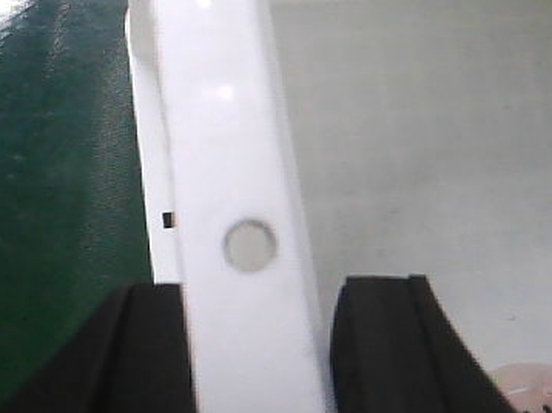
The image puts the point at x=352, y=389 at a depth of 9.0 centimeters.
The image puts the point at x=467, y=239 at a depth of 33.0 centimeters.
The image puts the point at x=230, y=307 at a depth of 9.2 centimeters.
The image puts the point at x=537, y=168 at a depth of 34.1 centimeters.
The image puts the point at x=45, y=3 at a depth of 33.8 centimeters.
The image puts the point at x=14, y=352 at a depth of 30.5 centimeters.
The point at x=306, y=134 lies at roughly 32.3 centimeters from the camera.
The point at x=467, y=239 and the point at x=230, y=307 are 25.3 centimeters apart.
